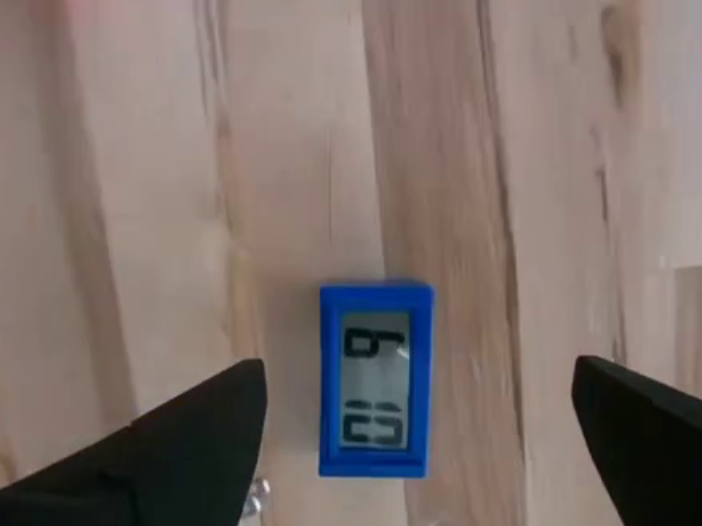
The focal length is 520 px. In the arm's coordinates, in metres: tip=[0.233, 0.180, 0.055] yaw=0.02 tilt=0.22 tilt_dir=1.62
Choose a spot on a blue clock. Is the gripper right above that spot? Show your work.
Blue clock: at (374, 381)
Where the gripper would land: (417, 320)
Error right in the image ~ -0.013 m
Error up in the image ~ -0.020 m
Image right, in the arm's axes = (cos(yaw), sin(yaw)) = (cos(0.02), sin(0.02)) = (1.000, 0.020)
Image up, in the arm's axes = (-sin(yaw), cos(yaw)) = (-0.020, 1.000)
Move = error right * image right + error up * image up = -0.013 * (1.000, 0.020) + (-0.020) * (-0.020, 1.000) = (-0.013, -0.020) m
New position = tip + move = (0.233, 0.180) + (-0.013, -0.020) = (0.220, 0.160) m
Length of the move = sqrt((-0.013)**2 + (-0.020)**2) = 0.024 m
Lined up (within 0.02 m)? 0.024 >= 0.02, so no
